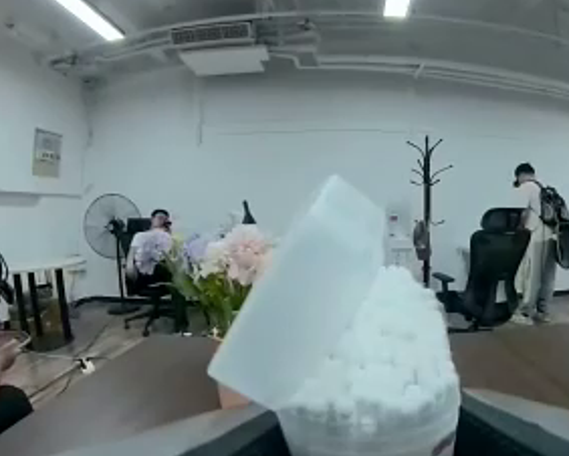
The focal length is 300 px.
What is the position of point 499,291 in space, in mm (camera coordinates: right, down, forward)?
(1404, 425, 1658)

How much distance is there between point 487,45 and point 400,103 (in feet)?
4.358

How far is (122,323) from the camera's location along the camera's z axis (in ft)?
10.008

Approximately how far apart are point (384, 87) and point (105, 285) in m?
4.151

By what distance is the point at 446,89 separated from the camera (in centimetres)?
307.0

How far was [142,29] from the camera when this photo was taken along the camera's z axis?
3.237m

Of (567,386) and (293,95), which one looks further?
(293,95)

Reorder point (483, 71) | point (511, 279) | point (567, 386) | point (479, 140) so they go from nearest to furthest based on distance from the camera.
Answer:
point (567, 386) → point (511, 279) → point (483, 71) → point (479, 140)

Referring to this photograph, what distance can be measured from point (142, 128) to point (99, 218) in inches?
46.70

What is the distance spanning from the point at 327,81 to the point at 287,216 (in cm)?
162.3

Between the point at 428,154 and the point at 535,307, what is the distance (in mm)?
1925

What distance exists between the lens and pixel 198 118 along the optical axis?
3618mm

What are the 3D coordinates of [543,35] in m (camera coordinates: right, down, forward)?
(2.270, -1.905, 1.920)

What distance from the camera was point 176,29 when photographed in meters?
2.799

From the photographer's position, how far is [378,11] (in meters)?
2.182

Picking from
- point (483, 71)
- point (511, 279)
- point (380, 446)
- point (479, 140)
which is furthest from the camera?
point (479, 140)

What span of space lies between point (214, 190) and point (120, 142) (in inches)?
57.99

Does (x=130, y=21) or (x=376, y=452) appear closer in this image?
(x=376, y=452)

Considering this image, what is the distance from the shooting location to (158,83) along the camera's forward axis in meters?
3.726

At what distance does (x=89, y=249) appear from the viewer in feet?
12.573

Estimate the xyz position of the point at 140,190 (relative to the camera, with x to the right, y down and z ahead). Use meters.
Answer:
(-1.759, -0.453, 3.739)

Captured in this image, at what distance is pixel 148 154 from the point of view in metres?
3.727

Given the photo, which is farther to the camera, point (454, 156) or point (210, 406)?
point (454, 156)
